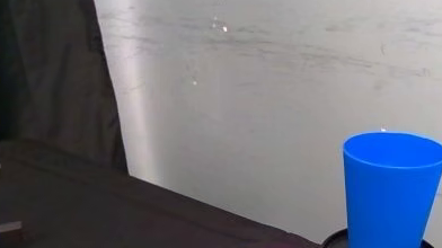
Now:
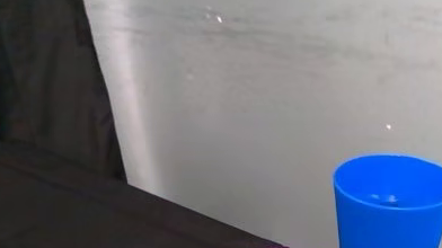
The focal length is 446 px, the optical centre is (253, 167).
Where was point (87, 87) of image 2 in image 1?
[96, 91]
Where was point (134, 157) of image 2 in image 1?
[137, 161]
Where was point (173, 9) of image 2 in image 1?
[180, 19]
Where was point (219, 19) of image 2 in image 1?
[224, 29]
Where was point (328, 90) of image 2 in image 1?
[327, 96]
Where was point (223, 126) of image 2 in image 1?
[226, 131]
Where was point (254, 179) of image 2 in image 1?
[254, 182]
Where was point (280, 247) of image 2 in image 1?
[281, 238]
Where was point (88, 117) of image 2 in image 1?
[96, 121]
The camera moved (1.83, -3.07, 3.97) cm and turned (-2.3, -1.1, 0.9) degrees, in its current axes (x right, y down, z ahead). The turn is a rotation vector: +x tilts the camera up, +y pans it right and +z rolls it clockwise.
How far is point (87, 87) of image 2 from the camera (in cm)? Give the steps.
Match in image 1: (96, 91)
Lens distortion: small
Without the rotation = (96, 91) rotated by (2.3, 1.1, -0.9) degrees = (103, 75)
Disparity in x = 103 - 87 = 16 px
Pixels from centre = 103 - 253 = -150 px
Depth = (focal length × move right - pixels from centre × move ahead) / disparity = (446 × 1.83 - (-150) × 3.97) / 16 = (816.18 - (-595.5)) / 16 = 1411.68 / 16 = 88.2 cm
